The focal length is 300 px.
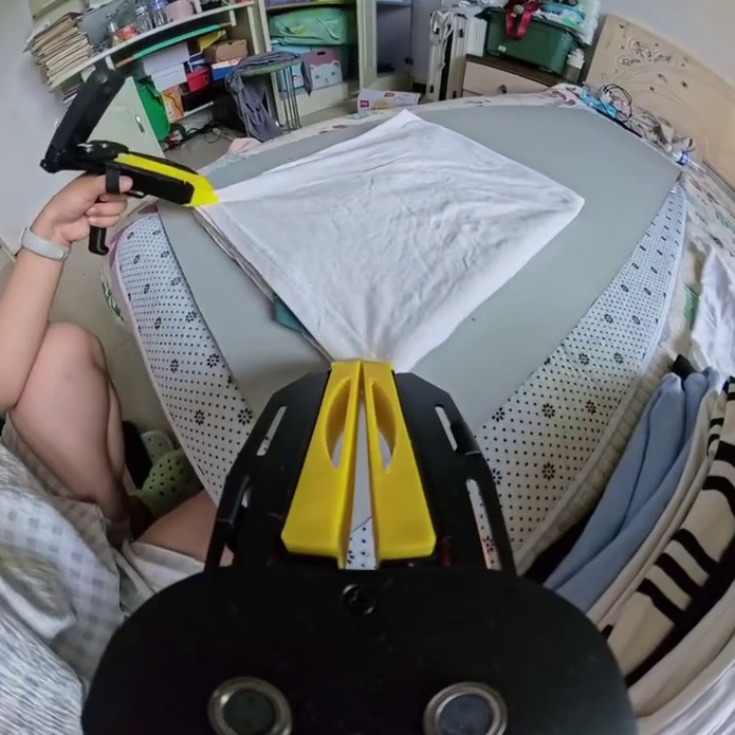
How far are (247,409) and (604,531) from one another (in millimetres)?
346

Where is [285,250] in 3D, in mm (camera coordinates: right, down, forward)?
(-96, -137, 324)

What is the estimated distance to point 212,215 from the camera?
36.2 cm

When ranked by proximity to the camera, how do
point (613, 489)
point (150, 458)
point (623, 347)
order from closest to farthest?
point (613, 489) → point (623, 347) → point (150, 458)

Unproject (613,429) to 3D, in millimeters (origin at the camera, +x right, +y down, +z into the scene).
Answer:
(264, 64, 249)

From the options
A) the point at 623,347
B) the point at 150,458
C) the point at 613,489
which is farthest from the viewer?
the point at 150,458

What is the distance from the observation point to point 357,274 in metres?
0.305

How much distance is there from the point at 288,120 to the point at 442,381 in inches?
127.48

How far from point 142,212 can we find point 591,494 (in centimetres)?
76.8

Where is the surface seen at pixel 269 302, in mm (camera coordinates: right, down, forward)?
(-105, -70, 305)

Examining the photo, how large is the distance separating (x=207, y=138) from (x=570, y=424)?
12.179 feet

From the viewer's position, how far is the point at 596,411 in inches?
10.09

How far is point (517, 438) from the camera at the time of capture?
0.247 meters

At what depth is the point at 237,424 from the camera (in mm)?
254

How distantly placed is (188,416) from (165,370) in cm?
6.7

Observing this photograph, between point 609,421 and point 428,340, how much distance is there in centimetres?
21.9

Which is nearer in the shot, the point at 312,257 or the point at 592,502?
the point at 592,502

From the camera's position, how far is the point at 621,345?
29.1cm

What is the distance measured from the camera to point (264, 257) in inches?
12.58

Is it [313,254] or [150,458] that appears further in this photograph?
[150,458]

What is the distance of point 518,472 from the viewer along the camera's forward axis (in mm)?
235

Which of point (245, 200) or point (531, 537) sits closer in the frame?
point (531, 537)

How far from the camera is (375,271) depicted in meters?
0.305
